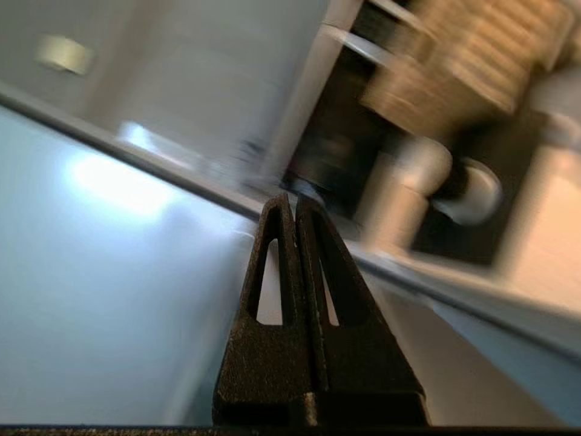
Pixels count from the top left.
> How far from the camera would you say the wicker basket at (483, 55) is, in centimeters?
73.3
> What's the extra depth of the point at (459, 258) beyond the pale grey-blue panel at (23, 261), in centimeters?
12.5
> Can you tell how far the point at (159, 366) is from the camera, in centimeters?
62.8
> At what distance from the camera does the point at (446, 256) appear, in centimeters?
74.3
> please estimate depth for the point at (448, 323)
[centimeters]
85.0
